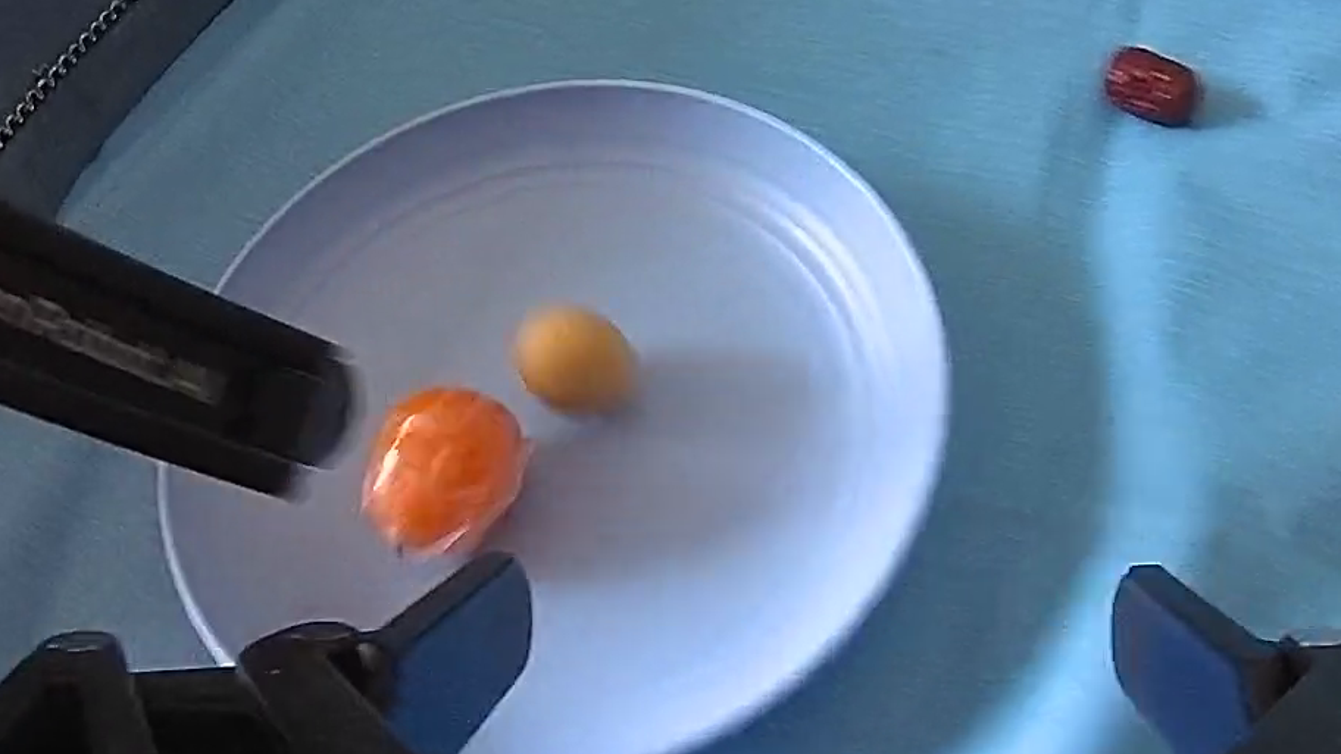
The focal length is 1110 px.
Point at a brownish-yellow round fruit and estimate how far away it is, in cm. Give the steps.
Position in the image: (575, 357)
Edge pixels: (515, 360), (634, 360)
Size in pixels = 634 - 515 = 119 px
Physical size ~ 2.9 cm
Distance from the camera = focal length * physical size / size in pixels = 1110 * 2.9 / 119 = 27.1 cm
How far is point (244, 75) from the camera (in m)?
0.34
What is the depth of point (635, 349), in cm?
27.4
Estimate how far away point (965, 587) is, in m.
0.24
